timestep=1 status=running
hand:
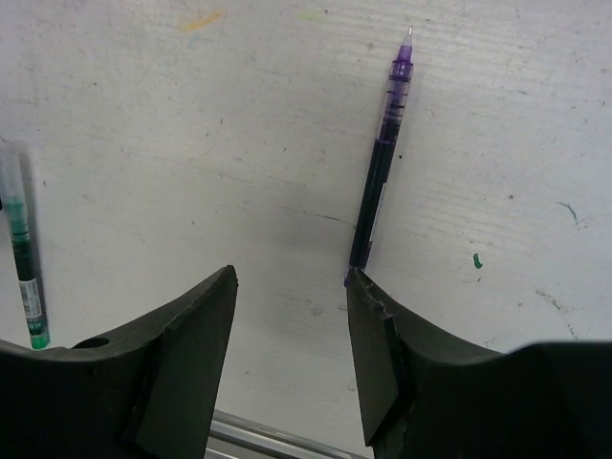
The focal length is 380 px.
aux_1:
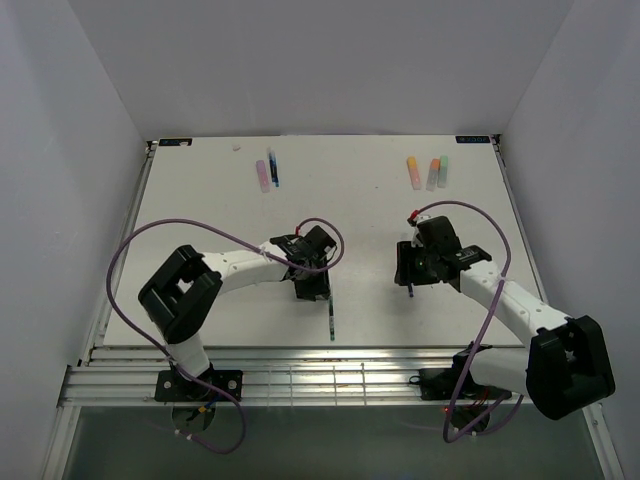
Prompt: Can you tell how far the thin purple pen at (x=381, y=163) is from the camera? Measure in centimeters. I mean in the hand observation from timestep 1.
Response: 16.9

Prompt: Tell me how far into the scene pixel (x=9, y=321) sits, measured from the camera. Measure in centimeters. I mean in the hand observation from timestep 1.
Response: 26.9

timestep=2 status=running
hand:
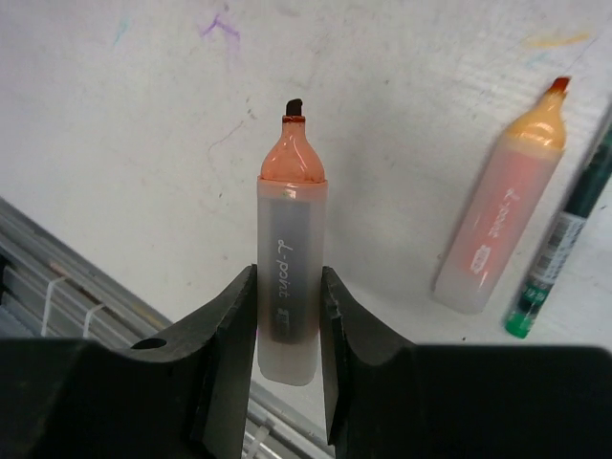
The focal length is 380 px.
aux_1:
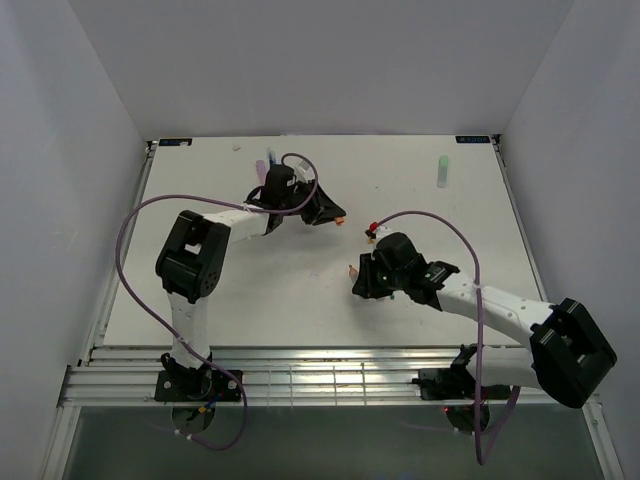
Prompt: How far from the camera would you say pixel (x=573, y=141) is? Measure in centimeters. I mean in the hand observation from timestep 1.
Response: 15.8

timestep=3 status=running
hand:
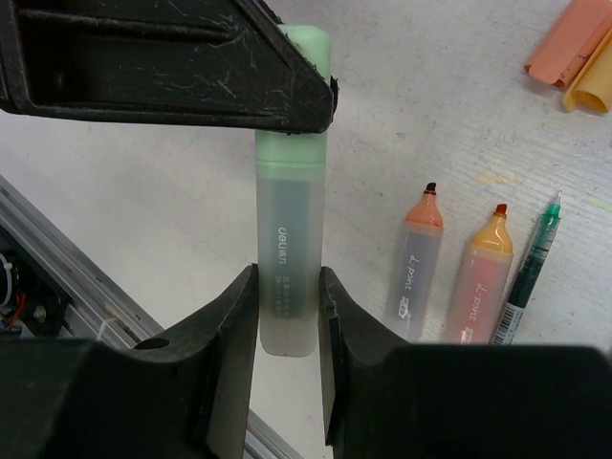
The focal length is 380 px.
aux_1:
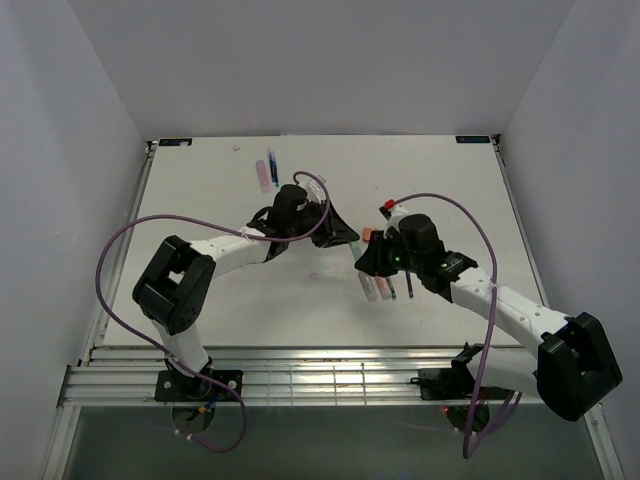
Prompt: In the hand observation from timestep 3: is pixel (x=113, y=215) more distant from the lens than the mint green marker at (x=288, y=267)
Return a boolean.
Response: True

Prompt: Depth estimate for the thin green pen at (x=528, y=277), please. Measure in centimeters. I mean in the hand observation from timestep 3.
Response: 19.9

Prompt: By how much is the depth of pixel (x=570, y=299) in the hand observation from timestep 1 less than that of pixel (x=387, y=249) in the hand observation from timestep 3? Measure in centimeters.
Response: 6.1

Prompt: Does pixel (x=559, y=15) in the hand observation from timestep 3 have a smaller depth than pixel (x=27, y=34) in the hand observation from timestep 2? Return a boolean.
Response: True

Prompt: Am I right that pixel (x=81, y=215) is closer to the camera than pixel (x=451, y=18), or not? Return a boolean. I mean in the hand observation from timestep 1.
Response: False

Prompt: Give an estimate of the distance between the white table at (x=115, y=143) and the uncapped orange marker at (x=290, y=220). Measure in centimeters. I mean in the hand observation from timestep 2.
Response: 18.9

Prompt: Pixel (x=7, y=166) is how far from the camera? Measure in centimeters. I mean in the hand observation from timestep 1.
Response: 22.2

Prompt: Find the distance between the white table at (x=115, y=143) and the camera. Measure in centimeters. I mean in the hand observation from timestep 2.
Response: 25.1

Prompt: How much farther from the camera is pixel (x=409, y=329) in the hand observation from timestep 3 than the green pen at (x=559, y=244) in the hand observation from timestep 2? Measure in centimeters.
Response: 7.4

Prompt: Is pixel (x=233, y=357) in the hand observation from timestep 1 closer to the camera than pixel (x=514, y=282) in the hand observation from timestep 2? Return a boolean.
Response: False

